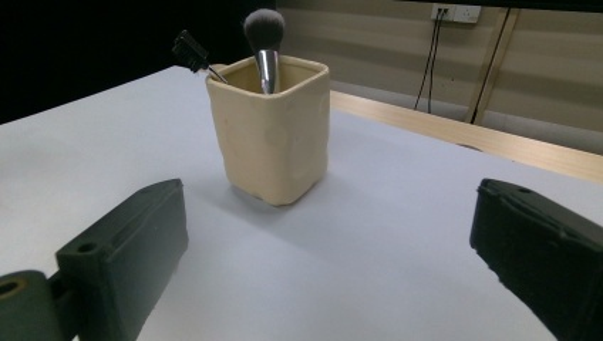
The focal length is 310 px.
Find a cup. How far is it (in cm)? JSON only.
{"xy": [275, 131], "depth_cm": 22.5}
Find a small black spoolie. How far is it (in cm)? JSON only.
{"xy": [192, 53], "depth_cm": 22.5}
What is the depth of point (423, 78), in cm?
137.6
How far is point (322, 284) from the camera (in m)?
0.215
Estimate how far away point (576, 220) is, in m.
0.068
